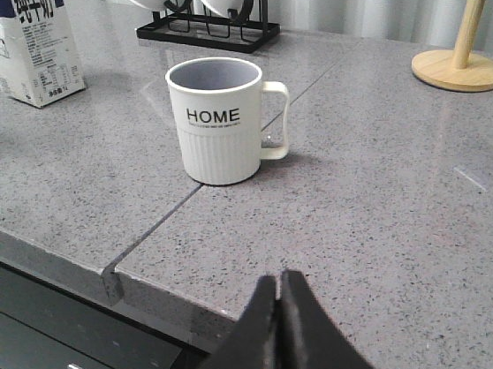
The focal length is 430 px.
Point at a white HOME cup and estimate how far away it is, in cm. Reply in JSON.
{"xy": [216, 92], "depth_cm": 34.3}
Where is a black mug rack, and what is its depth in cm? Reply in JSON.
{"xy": [236, 33], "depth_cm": 76.4}
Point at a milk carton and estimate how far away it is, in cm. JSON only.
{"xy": [40, 64], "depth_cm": 51.9}
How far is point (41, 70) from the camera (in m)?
0.523
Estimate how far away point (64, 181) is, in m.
0.414
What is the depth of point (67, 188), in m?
0.405
